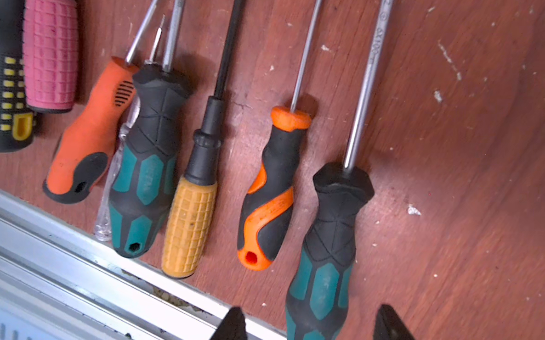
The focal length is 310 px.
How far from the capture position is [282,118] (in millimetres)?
141

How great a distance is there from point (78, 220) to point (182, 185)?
94mm

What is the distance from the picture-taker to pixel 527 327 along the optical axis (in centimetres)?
15.4

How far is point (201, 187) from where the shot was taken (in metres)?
0.169

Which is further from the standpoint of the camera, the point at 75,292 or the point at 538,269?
the point at 75,292

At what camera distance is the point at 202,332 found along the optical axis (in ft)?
0.718

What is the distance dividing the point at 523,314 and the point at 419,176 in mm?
93

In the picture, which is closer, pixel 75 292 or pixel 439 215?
pixel 439 215

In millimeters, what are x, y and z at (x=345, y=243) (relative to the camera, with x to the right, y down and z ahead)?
(35, 32, 146)

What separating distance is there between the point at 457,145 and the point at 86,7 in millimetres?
197

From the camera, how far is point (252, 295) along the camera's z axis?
0.650 ft

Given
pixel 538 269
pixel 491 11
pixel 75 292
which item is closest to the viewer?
pixel 491 11

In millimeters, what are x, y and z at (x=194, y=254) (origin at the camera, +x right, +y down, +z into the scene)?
(-41, 43, 182)

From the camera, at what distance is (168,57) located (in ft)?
0.510

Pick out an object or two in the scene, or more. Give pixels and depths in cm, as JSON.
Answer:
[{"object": "aluminium rail", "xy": [30, 212], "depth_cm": 22.9}, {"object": "teal-handled screwdriver", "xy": [326, 260], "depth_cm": 14.7}]

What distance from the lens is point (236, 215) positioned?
0.611 ft

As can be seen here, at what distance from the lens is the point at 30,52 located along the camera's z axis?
0.555ft

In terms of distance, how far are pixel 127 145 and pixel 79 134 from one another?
0.095 feet
